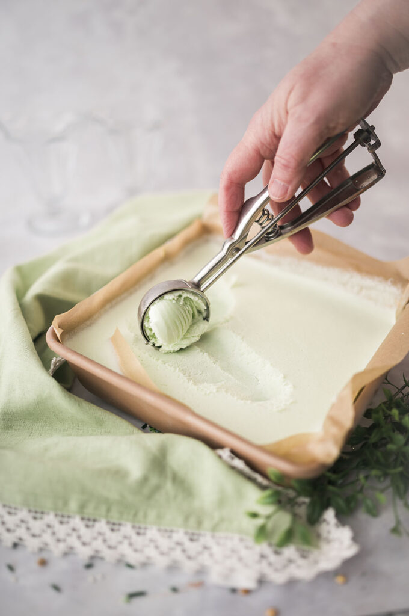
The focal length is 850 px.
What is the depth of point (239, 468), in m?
0.501
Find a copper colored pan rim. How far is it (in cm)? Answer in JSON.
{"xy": [190, 416], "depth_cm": 51.0}
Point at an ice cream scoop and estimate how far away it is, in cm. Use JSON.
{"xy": [195, 302], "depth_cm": 58.8}
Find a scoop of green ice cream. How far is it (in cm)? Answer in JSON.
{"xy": [175, 320], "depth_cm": 57.0}
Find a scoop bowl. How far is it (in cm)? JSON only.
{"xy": [163, 291], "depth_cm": 57.5}
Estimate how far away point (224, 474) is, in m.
0.494
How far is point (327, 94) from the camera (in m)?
0.523
